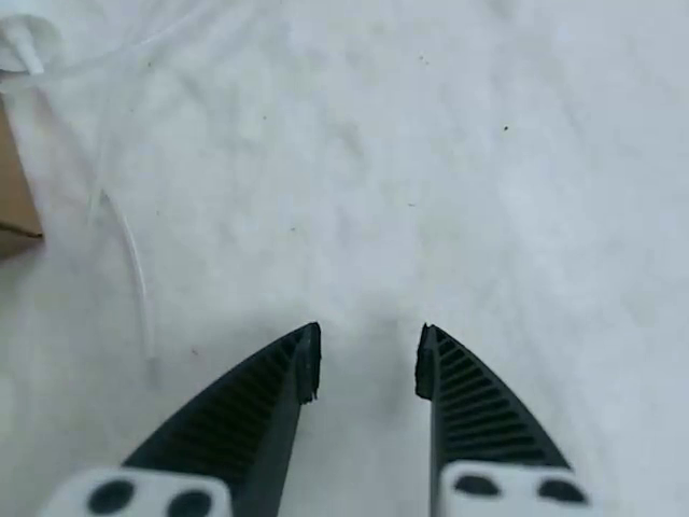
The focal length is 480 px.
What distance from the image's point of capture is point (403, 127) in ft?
0.65

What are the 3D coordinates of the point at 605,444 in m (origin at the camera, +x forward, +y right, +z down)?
(0.184, 0.096, 0.070)

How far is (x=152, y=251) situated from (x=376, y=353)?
0.10 meters

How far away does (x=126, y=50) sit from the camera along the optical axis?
0.20 m

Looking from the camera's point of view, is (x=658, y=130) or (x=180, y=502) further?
(x=658, y=130)

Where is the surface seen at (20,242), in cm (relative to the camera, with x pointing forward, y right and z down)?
(17.7, -12.1, -0.6)

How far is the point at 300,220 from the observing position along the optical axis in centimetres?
19.1

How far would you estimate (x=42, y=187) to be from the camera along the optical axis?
0.622ft

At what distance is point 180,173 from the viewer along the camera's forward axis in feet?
0.63

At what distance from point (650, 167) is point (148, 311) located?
209 millimetres

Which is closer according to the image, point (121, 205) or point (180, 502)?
point (180, 502)

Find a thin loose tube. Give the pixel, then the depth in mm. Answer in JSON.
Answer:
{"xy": [137, 269], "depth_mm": 184}

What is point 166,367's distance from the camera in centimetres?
17.9

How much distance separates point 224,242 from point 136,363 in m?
0.05

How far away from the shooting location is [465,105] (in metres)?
0.20

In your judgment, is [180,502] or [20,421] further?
[20,421]

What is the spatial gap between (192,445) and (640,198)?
193mm

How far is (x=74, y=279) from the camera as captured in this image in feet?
0.61
